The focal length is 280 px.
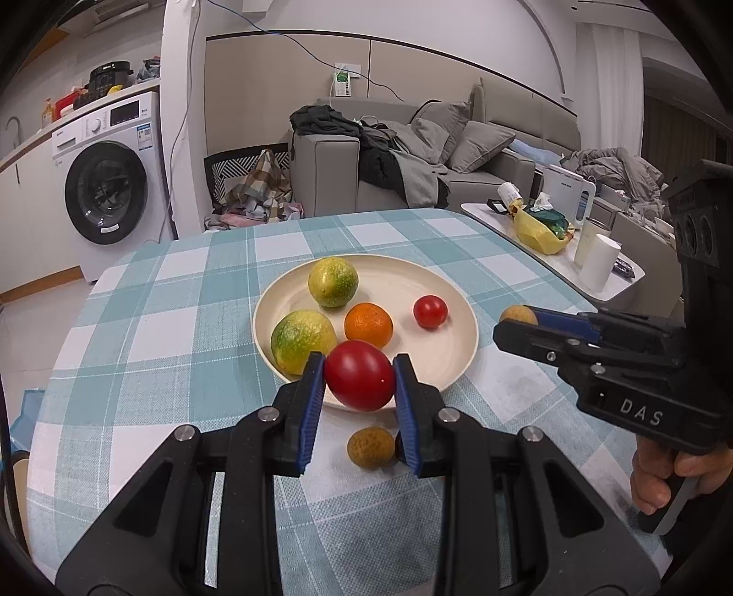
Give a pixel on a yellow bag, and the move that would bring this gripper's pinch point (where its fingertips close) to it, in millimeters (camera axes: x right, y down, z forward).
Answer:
[538, 234], offset (456, -168, 465)

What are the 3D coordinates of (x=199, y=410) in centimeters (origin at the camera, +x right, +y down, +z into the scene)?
(-12.1, 9.3, 17.6)

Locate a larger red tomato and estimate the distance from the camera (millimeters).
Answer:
(360,375), 104 millimeters

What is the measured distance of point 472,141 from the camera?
1340 millimetres

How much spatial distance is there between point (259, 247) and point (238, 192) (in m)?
1.274

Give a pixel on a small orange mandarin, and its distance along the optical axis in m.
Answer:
(369,324), 0.217 m

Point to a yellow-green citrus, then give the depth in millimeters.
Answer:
[333, 281], 250 millimeters

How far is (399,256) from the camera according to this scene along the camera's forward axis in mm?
383

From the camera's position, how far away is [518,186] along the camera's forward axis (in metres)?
1.396

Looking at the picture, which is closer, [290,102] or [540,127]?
[290,102]

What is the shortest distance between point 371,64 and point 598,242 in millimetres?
1657

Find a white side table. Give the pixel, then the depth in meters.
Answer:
(495,220), 0.795 meters

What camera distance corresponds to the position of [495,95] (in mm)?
1613

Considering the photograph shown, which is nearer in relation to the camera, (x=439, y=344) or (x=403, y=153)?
(x=439, y=344)

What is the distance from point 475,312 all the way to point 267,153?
155.5 centimetres

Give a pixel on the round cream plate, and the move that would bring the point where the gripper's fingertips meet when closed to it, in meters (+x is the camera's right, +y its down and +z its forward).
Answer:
(458, 349), offset (0.087, 0.018, 0.099)

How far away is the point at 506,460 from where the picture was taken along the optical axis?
0.062 metres

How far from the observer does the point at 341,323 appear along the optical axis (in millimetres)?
261

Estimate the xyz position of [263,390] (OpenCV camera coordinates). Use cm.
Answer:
(-7.3, 7.9, 20.0)

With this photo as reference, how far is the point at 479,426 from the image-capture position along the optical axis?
0.072m

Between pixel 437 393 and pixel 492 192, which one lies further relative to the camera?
pixel 492 192

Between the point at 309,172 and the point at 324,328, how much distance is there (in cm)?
103.6

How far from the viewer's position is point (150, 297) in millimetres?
279
